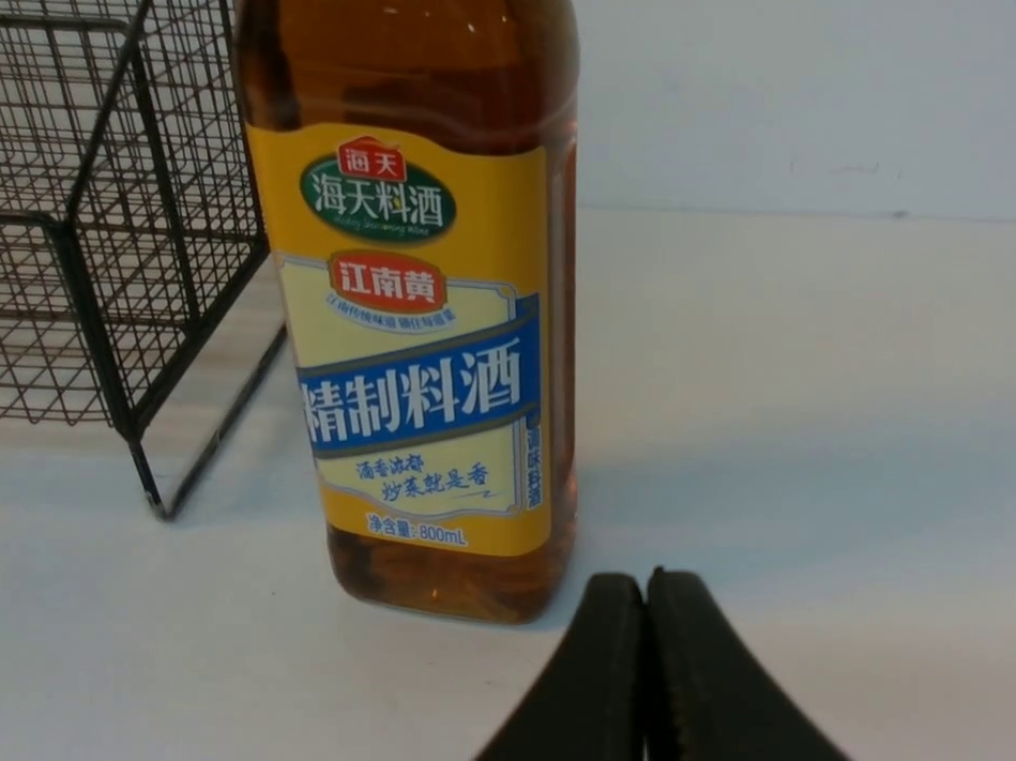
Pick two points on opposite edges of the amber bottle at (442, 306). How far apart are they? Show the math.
Real size: about 7.6 cm
Opposite edges: (286, 306), (573, 306)
Size in the image = 573 - 286 = 287 px
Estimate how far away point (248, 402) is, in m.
0.42
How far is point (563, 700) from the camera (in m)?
0.09
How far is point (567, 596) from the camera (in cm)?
33.7
